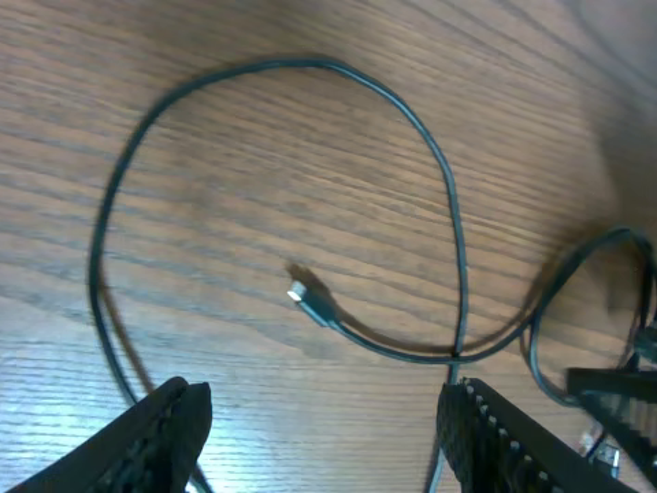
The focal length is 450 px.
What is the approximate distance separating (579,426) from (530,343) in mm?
84

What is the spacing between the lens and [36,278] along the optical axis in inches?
7.60

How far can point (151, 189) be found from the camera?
207mm

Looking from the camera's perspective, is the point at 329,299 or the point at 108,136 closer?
the point at 108,136

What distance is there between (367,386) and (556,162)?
0.614ft

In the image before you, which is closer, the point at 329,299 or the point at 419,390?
the point at 329,299

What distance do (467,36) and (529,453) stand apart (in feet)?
0.83

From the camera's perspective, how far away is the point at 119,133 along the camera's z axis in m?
0.20

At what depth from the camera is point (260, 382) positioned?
231mm

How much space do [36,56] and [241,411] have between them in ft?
0.62

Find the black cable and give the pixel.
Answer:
(452, 206)

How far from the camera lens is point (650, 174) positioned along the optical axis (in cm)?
31.8

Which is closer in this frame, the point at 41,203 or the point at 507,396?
the point at 41,203

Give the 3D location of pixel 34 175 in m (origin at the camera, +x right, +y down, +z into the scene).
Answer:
(-0.127, -0.030, 0.190)

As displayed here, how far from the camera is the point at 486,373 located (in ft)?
0.92

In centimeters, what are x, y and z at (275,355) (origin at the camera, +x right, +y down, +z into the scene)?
(-2.8, 5.7, 23.3)

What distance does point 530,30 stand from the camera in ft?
0.90

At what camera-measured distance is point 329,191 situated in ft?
0.78
